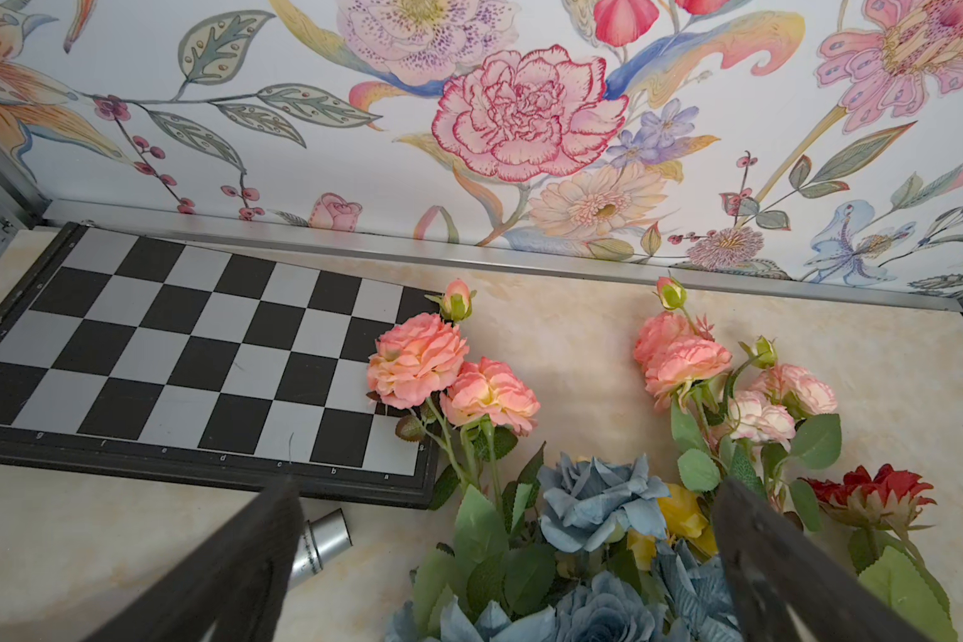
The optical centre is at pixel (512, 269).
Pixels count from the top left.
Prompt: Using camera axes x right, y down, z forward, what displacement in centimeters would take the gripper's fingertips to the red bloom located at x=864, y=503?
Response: (29.1, 13.3, 25.1)

